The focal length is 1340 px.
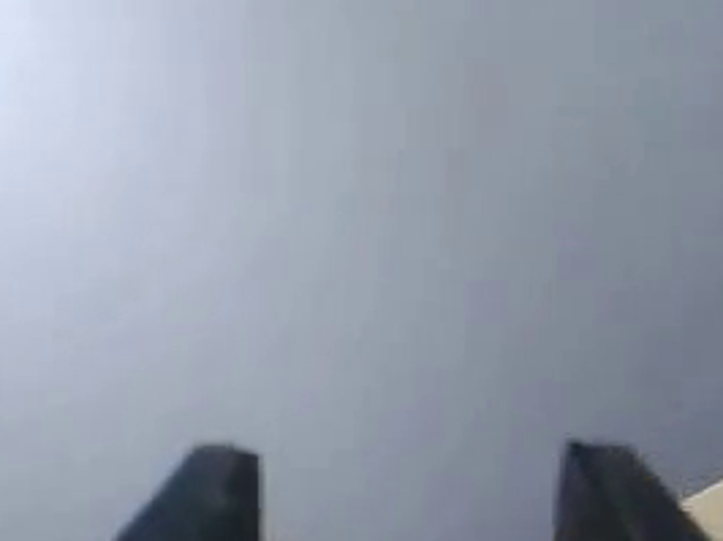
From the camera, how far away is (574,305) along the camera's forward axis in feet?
3.31

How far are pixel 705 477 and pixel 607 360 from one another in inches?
4.61

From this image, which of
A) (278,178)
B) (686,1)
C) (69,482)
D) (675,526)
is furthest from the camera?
(69,482)

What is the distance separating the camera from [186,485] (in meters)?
0.10

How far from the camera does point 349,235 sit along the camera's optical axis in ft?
3.42

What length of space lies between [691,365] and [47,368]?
0.54m

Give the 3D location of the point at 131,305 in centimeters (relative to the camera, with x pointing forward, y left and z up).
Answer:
(112.0, 18.9, -2.8)

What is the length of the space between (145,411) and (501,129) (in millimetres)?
400

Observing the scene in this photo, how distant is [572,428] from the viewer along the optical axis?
1.04 meters

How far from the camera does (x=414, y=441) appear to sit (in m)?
1.09

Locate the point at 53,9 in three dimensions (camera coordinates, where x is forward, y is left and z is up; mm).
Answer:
(1049, 241, 205)

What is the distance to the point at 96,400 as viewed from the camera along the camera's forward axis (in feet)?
3.81

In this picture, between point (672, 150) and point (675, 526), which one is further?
point (672, 150)

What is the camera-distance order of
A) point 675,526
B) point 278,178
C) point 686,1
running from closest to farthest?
1. point 675,526
2. point 686,1
3. point 278,178

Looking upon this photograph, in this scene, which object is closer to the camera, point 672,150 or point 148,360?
point 672,150

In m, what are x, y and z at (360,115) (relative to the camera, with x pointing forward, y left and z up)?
(1.008, 0.001, 0.117)

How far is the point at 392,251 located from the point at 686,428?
0.852 feet

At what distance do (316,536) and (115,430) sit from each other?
19.4 cm

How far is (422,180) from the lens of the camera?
3.320 ft

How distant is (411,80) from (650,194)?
195mm

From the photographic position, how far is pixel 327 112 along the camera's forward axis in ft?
3.33

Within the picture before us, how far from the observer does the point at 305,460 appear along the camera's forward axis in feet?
3.68

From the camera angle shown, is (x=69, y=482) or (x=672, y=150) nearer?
(x=672, y=150)
